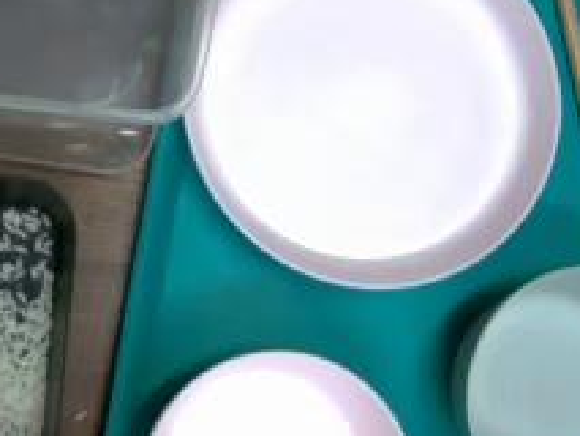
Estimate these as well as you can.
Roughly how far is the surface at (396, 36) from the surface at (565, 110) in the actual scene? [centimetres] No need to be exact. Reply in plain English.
The actual distance between the surface at (396, 36) and the surface at (565, 110) is close to 10 centimeters.

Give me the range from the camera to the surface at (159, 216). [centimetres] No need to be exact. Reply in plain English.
In camera coordinates, the surface at (159, 216) has a depth of 43 centimeters.

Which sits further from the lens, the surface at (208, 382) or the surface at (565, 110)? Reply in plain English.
Comparing how far the surface at (565, 110) and the surface at (208, 382) are from the camera, the farther is the surface at (565, 110).

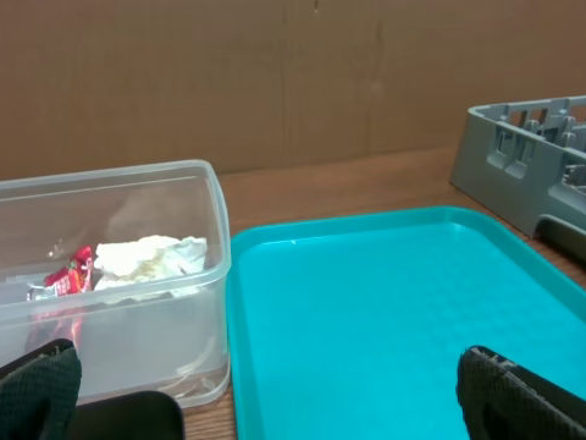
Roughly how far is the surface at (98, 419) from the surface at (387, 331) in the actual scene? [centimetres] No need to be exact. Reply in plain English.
The actual distance between the surface at (98, 419) and the surface at (387, 331) is close to 22 centimeters.

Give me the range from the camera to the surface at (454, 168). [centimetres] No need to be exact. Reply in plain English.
In camera coordinates, the surface at (454, 168) has a depth of 57 centimeters.

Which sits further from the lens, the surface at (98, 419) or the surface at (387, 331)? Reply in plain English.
Comparing how far the surface at (387, 331) and the surface at (98, 419) are from the camera, the farther is the surface at (387, 331).

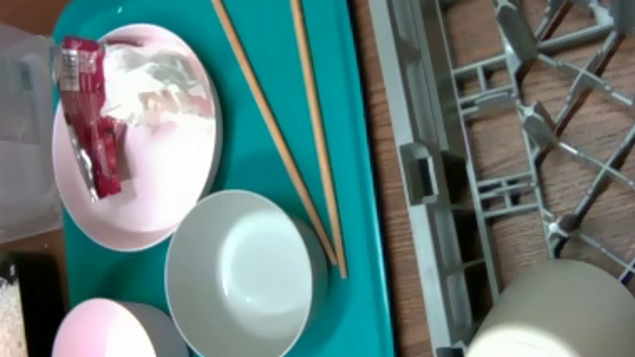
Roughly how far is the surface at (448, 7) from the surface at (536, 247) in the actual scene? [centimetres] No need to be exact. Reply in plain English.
The actual distance between the surface at (448, 7) and the surface at (536, 247) is close to 16 centimeters.

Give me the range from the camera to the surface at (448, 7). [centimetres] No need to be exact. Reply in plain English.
In camera coordinates, the surface at (448, 7) has a depth of 35 centimeters.

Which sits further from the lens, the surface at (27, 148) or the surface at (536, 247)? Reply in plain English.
Comparing how far the surface at (536, 247) and the surface at (27, 148) are from the camera, the farther is the surface at (27, 148).

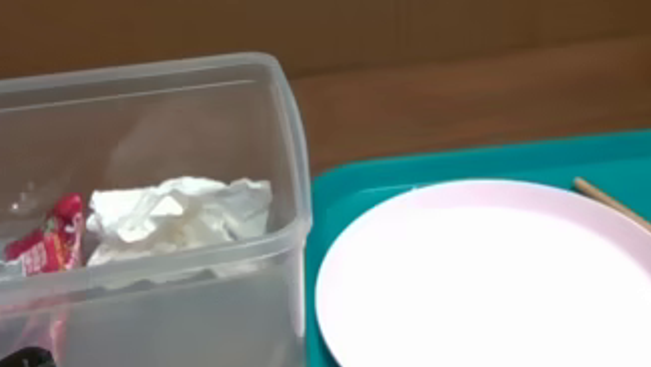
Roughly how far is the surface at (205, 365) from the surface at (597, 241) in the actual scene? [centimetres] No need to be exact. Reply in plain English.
The actual distance between the surface at (205, 365) and the surface at (597, 241) is close to 23 centimeters.

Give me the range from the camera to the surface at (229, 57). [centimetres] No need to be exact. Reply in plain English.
In camera coordinates, the surface at (229, 57) has a depth of 38 centimeters.

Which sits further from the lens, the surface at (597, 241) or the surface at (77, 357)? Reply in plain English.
Comparing how far the surface at (77, 357) and the surface at (597, 241) are from the camera, the farther is the surface at (597, 241).

